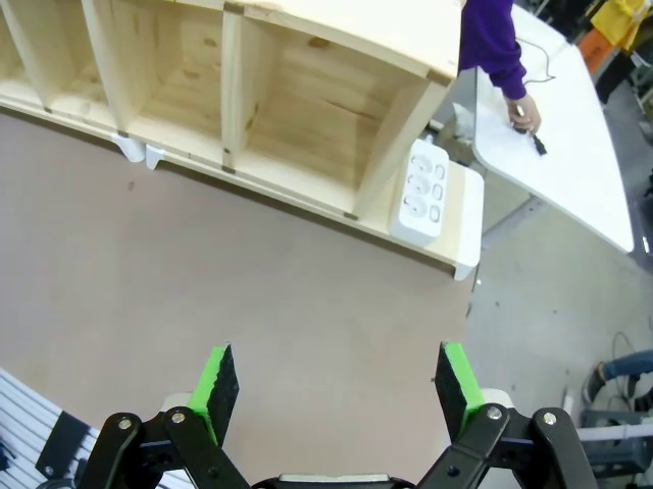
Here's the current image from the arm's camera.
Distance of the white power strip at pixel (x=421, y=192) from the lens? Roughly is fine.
0.54 m.
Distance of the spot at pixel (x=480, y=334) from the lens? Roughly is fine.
1.57 m.
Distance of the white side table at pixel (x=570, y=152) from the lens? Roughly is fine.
0.88 m.
